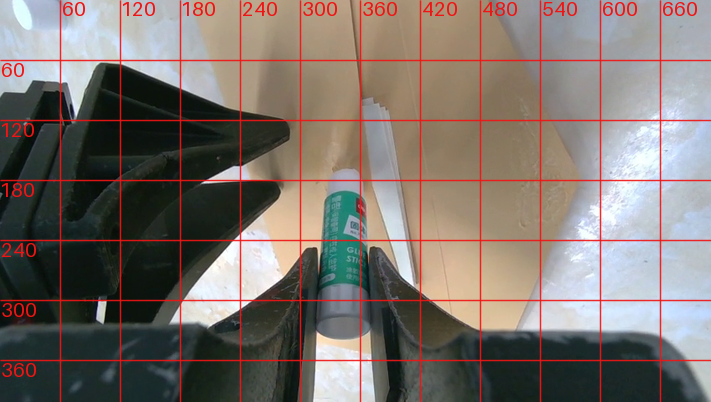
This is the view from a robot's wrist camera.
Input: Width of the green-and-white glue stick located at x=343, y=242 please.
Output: 18 millimeters
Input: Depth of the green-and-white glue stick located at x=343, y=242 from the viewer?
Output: 140 millimeters
